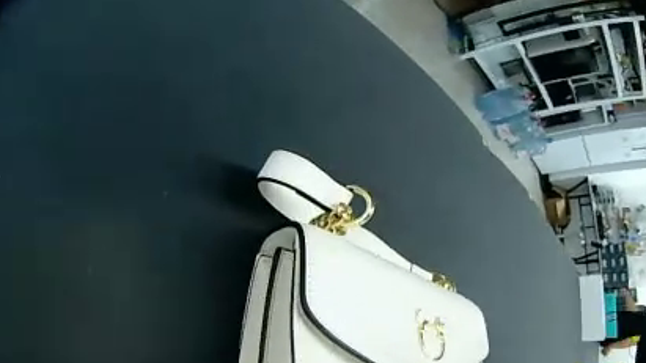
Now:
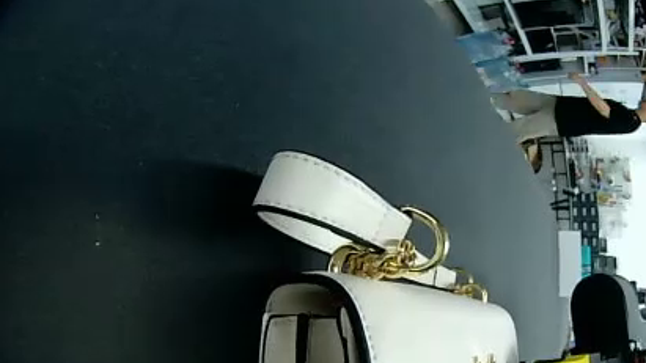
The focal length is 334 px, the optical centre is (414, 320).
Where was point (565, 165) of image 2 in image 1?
[592, 218]
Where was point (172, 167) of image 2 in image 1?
[208, 161]
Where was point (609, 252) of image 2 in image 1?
[639, 301]
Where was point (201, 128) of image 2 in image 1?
[228, 142]
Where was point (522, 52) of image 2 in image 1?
[543, 107]
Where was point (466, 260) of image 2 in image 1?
[449, 271]
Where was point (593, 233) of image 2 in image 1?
[622, 283]
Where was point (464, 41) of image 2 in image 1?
[487, 99]
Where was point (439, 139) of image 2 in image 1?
[420, 168]
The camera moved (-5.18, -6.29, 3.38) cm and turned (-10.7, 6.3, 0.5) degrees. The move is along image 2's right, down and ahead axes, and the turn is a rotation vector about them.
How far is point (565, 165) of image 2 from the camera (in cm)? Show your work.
In image 1: (592, 218)
Lens distortion: too large to triangulate
Depth by eye ~ 453.6 cm
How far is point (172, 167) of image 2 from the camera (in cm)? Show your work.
In image 1: (208, 161)
Lens distortion: too large to triangulate
Depth by eye ~ 8.1 cm
